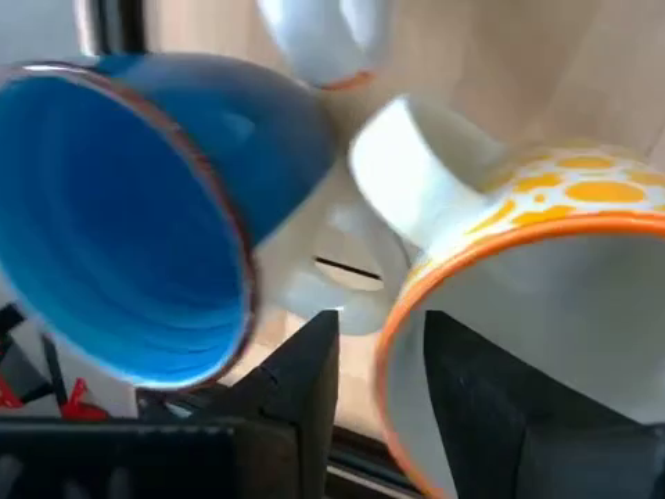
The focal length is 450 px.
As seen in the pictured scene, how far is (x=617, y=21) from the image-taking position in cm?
13.7

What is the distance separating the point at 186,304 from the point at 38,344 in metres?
2.234

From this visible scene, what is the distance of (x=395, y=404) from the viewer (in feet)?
0.318

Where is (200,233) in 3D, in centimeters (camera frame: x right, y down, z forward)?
(-4.6, -0.6, 15.9)

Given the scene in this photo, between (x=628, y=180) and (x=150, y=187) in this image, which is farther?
(x=150, y=187)

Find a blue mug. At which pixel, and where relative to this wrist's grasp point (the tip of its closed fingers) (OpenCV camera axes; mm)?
[137,223], offset (-80, -29, 47)

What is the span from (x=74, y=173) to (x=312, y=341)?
0.336 ft

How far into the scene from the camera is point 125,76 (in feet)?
0.308

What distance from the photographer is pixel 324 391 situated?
7.6cm

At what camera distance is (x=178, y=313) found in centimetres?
14.6

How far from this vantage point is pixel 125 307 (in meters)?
0.144

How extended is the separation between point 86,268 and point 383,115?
0.107m

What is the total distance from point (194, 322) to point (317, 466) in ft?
0.273

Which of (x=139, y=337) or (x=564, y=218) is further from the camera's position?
(x=139, y=337)

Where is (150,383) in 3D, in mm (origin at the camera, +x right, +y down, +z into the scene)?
(-50, 37, 125)

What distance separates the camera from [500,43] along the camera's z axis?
0.150 metres

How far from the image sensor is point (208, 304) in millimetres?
148

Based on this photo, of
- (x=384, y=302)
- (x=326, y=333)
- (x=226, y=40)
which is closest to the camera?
(x=326, y=333)
